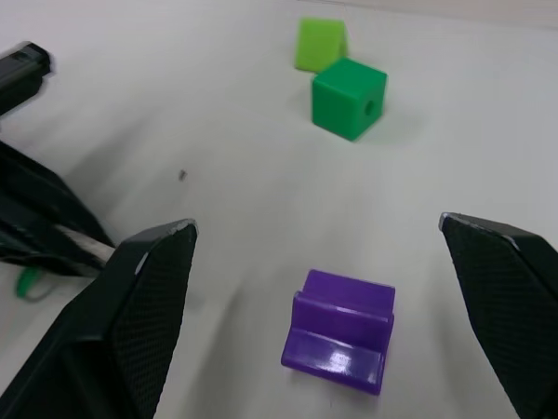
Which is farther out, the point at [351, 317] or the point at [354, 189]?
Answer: the point at [354, 189]
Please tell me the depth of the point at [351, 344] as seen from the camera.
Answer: about 10.7cm
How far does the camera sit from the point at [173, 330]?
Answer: about 8.4cm
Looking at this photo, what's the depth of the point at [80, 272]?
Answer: about 13.4cm
